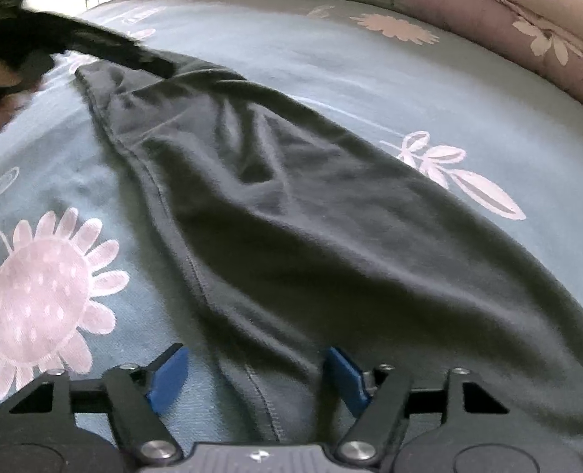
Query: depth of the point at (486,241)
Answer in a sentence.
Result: The distance from the camera to the point at (486,241) is 19.0cm.
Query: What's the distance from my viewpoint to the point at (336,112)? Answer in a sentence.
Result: From the viewpoint of this photo, the point at (336,112) is 28.2cm away.
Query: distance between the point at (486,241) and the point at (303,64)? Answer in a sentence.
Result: The point at (303,64) lies at a distance from the point at (486,241) of about 27.3cm.
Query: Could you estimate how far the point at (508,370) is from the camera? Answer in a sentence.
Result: In camera coordinates, the point at (508,370) has a depth of 14.1cm.
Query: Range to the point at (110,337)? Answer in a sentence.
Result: Judging by eye, the point at (110,337) is 15.6cm from the camera.
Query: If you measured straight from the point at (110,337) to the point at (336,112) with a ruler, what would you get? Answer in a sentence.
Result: The Euclidean distance from the point at (110,337) to the point at (336,112) measures 24.5cm.
